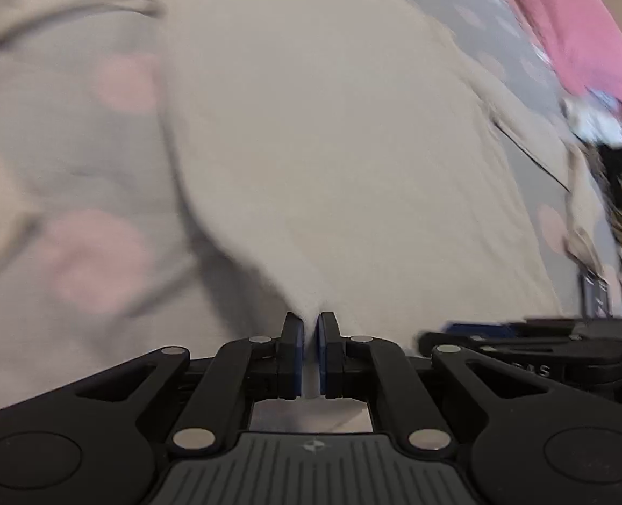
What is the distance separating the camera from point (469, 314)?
1.048 feet

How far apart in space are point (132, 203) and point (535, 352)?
0.247m

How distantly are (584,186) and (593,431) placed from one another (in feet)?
2.097

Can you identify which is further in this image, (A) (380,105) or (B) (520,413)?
(A) (380,105)

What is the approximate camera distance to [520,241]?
39.0 cm

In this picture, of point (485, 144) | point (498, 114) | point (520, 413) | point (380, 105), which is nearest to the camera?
point (520, 413)

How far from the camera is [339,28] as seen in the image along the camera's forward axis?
1.320ft

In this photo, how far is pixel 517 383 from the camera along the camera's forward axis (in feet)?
0.258

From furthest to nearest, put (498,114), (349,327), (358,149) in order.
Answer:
(498,114) > (358,149) > (349,327)

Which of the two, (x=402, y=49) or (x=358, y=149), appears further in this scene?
(x=402, y=49)

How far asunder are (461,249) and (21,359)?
34.5cm

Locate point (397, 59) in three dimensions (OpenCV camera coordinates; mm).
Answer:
(103, -227, 427)

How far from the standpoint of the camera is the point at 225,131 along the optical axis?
27.9 centimetres

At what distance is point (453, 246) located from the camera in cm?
34.0

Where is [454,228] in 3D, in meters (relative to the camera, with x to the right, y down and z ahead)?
(0.131, -0.021, 0.349)

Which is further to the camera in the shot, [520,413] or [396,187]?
[396,187]

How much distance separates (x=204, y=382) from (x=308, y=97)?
0.979ft

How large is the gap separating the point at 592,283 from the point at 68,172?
0.572 meters

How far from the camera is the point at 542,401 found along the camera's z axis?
6.6 centimetres

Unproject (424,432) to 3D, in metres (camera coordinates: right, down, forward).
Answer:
(0.020, 0.032, 0.063)

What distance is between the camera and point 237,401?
77 millimetres

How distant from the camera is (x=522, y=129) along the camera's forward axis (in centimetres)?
51.0

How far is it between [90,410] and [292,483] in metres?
0.041
